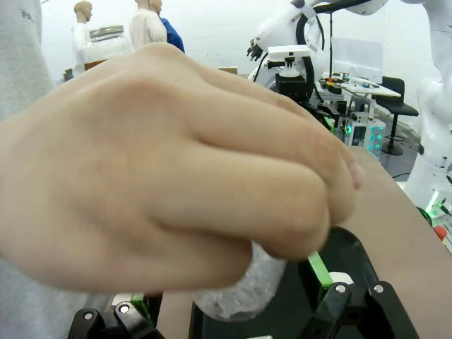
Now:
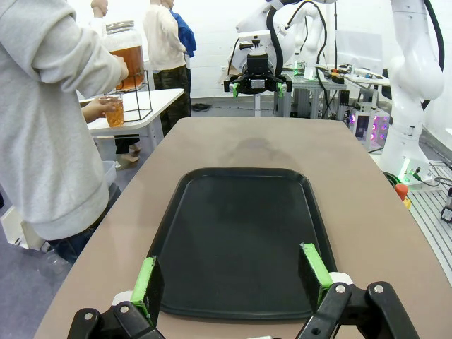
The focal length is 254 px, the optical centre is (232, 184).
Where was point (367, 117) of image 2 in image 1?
[364, 128]
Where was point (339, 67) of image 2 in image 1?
[333, 75]
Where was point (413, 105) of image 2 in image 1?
[444, 132]
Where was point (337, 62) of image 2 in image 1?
[332, 70]
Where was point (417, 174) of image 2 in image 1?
[443, 205]
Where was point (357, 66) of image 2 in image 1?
[354, 76]
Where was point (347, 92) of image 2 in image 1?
[345, 102]
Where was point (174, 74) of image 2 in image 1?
hidden
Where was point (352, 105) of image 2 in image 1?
[348, 115]
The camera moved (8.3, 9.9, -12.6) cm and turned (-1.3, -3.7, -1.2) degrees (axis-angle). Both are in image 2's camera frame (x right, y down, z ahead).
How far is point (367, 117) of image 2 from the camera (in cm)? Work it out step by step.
Same point in image 1: (364, 128)
Lens distortion: too large to triangulate
Depth ≈ 225.7 cm
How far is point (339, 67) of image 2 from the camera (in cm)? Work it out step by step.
Same point in image 1: (333, 75)
Lens distortion: too large to triangulate
Depth ≈ 227.5 cm
